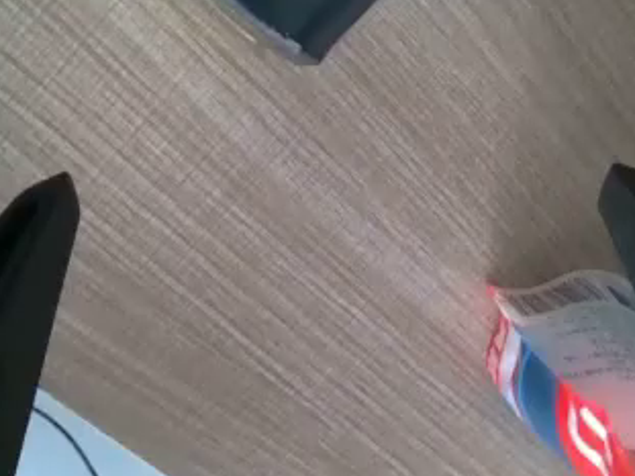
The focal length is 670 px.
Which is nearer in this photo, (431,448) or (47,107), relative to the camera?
(47,107)

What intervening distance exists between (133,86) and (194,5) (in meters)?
0.033

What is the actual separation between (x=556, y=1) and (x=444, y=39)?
4.0 cm

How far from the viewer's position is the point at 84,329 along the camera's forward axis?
0.236 meters

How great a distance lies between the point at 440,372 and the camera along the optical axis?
0.264 m

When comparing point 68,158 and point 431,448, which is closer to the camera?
point 68,158

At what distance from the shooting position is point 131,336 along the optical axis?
0.240 metres

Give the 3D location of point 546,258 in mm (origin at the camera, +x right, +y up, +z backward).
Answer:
(86, -8, -256)

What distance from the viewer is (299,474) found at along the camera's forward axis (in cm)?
26.8

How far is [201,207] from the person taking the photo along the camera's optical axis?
0.755 feet

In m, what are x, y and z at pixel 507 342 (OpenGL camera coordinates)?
(0.068, -0.037, -0.243)

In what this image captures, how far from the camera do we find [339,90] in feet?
0.740

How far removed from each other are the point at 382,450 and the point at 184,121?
0.496ft

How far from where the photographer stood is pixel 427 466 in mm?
277

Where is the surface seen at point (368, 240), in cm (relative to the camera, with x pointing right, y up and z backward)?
(1.8, -0.1, -24.3)

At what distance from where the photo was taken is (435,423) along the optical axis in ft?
0.889

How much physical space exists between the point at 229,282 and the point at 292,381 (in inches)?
1.85

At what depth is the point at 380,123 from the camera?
23.1cm

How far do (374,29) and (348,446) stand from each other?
15.9 cm

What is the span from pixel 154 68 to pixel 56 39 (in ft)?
0.104
